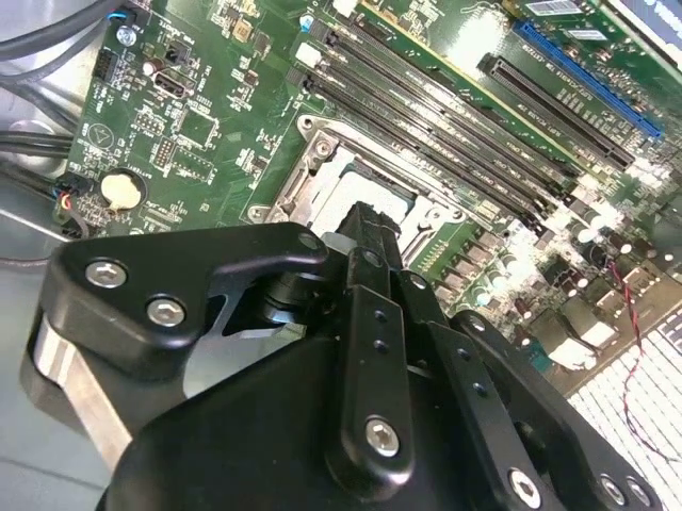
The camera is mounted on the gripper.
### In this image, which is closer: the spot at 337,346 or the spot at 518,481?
the spot at 518,481

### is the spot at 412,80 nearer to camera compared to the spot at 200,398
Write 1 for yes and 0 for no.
0

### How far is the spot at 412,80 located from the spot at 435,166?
approx. 1.7 inches

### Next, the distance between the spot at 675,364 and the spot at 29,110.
approx. 13.9 inches

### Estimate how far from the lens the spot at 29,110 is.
approx. 8.5 inches

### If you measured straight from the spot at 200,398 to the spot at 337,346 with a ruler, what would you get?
approx. 1.2 inches

